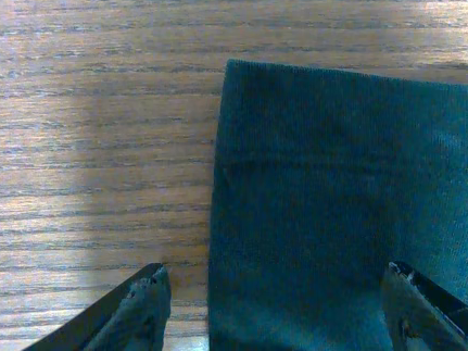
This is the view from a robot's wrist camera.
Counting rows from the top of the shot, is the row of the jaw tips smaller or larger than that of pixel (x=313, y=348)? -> smaller
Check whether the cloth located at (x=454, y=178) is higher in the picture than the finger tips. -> yes
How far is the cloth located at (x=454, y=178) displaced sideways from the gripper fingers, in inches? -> right by 2.0 in
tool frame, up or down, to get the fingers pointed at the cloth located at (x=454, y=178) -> up
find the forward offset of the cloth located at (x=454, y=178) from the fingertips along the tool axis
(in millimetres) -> 17 mm
